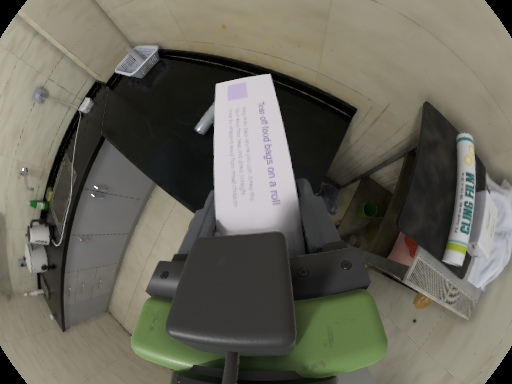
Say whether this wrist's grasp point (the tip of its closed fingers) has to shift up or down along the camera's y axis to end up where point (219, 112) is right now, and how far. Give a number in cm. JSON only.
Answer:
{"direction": "up", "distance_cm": 7.6}

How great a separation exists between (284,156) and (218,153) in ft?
0.17

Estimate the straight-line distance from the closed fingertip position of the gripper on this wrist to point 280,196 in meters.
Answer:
0.04

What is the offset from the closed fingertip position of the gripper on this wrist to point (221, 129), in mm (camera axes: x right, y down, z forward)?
(-33, -57, -15)

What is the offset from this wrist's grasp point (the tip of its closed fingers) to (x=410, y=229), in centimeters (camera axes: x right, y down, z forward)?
(27.2, 6.2, 7.5)

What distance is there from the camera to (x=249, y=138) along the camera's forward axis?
13.7 cm

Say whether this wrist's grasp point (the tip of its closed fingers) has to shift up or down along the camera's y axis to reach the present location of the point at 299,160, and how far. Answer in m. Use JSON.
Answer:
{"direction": "up", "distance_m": 0.102}

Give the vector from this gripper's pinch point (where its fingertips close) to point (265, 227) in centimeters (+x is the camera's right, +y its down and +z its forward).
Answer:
(0.3, 1.8, -4.2)

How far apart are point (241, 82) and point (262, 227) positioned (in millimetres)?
141

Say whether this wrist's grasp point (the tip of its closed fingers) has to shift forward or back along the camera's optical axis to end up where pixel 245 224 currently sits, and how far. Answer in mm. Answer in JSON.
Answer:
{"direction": "back", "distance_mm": 39}

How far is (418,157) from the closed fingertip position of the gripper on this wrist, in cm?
33.7

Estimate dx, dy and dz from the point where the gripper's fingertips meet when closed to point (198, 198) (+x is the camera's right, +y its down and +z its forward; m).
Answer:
(-0.190, 0.016, 0.404)

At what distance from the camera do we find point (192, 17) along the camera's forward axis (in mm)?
409

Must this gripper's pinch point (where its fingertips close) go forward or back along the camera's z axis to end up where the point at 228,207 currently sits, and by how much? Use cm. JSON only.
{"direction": "back", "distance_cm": 3.5}

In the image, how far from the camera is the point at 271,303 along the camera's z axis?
3.5 centimetres

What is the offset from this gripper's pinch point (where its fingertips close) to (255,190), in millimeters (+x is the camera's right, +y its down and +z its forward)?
(-4, -6, -34)

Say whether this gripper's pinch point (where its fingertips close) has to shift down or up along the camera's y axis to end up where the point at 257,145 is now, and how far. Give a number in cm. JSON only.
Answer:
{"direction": "up", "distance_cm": 4.0}

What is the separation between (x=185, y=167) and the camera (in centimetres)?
58.5

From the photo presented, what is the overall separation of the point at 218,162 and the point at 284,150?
5.1 centimetres

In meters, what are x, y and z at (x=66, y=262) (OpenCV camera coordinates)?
(-1.360, 0.506, 0.697)
